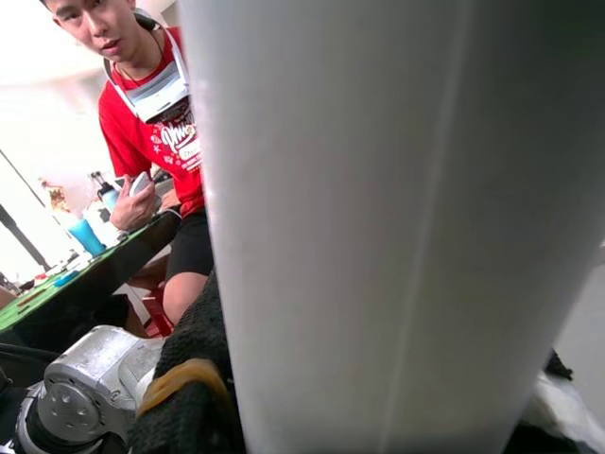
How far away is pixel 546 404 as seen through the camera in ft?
0.20

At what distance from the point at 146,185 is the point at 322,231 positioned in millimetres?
1073

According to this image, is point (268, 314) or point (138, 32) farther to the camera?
point (138, 32)

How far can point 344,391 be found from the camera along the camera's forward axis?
0.05 m

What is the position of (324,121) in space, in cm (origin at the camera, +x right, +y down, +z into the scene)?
(0.2, -0.9, 3.6)

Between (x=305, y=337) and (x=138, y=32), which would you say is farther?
(x=138, y=32)

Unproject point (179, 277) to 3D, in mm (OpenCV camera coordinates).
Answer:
(-305, 142, 937)

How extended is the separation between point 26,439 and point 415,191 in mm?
342

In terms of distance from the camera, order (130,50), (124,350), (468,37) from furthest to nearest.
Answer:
(130,50) → (124,350) → (468,37)

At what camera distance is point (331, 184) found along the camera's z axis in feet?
0.13

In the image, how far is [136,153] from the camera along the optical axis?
1.03 metres

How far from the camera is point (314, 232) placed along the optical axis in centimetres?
4.2

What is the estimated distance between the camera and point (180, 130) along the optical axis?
3.283 feet

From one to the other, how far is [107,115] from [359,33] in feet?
3.70

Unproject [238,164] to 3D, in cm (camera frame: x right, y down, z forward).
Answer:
(-0.7, -0.6, 4.3)

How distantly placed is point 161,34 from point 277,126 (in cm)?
108.4

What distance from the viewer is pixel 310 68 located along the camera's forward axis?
0.117 feet

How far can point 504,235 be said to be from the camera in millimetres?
39

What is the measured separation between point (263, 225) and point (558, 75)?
3.2cm

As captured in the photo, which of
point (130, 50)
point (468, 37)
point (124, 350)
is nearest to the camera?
point (468, 37)

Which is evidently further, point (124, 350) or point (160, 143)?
point (160, 143)

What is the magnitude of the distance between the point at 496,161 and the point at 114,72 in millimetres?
1114

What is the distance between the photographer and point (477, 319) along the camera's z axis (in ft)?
0.14
